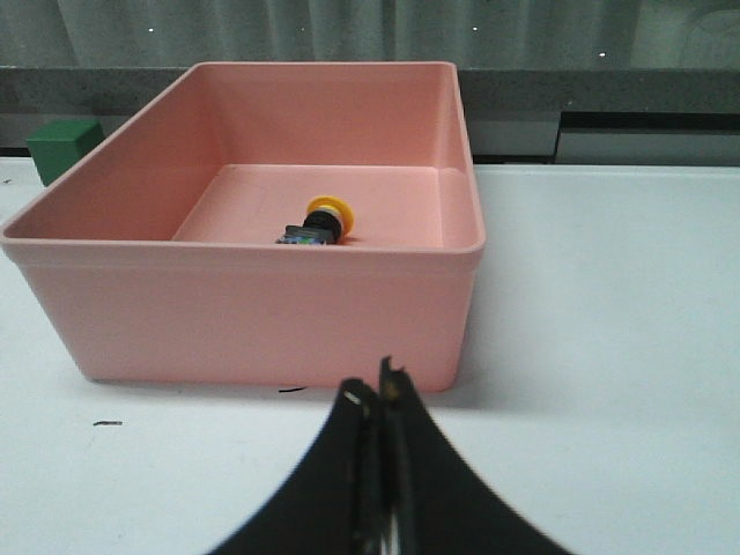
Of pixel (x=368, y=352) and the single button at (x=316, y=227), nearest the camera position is pixel (x=368, y=352).
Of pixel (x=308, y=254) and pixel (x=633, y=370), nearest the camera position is pixel (x=308, y=254).
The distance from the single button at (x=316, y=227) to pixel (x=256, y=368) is 0.135 m.
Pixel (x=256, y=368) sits 0.317 m from the camera.
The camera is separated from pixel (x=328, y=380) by 0.319 m.
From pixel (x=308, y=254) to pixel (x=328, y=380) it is 0.088 m.
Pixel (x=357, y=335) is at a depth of 0.296 m.
